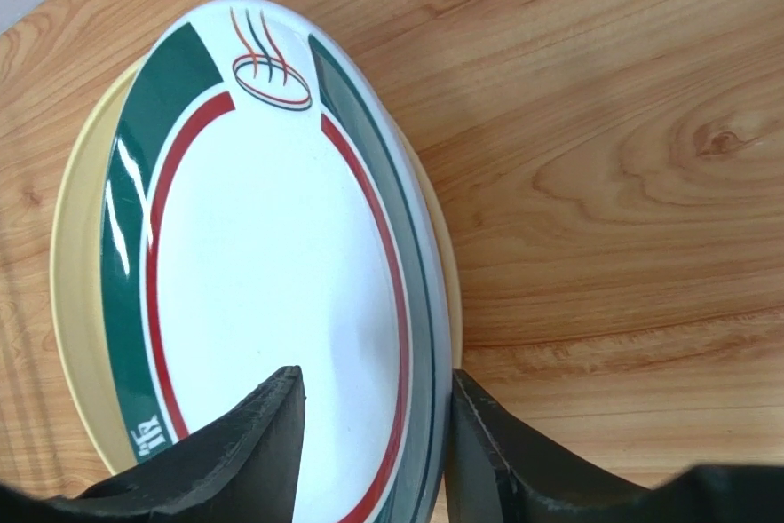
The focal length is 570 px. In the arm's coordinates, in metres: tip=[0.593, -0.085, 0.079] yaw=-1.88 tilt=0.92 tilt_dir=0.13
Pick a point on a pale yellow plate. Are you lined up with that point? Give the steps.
Pale yellow plate: pixel (75, 239)
Spot straight below the gripper: (447, 353)
Error right in the picture ≈ -0.149 m
Error up in the picture ≈ 0.043 m
Picture right, in the arm's axes = (cos(yaw), sin(yaw)) = (cos(-1.88), sin(-1.88)) = (-0.304, -0.953)
Picture up, in the arm's axes = (-sin(yaw), cos(yaw)) = (0.953, -0.304)
Move = error right × picture right + error up × picture up = -0.149 × (-0.304, -0.953) + 0.043 × (0.953, -0.304) = (0.086, 0.129) m
New position = tip + move = (0.593, -0.085) + (0.086, 0.129) = (0.679, 0.044) m
Distance to move = √(0.086² + 0.129²) = 0.155 m
Lined up (within 0.02 m)? 0.155 ≥ 0.02, so no
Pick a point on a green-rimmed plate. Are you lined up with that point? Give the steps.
Green-rimmed plate: pixel (273, 261)
Spot straight below the gripper: (447, 353)
Error right in the picture ≈ -0.055 m
Error up in the picture ≈ 0.032 m
Picture right, in the arm's axes = (cos(yaw), sin(yaw)) = (cos(-1.88), sin(-1.88)) = (-0.304, -0.953)
Picture up, in the arm's axes = (-sin(yaw), cos(yaw)) = (0.953, -0.304)
Move = error right × picture right + error up × picture up = -0.055 × (-0.304, -0.953) + 0.032 × (0.953, -0.304) = (0.047, 0.043) m
New position = tip + move = (0.593, -0.085) + (0.047, 0.043) = (0.640, -0.042) m
Distance to move = √(0.047² + 0.043²) = 0.064 m
Lined up (within 0.02 m)? 0.064 ≥ 0.02, so no
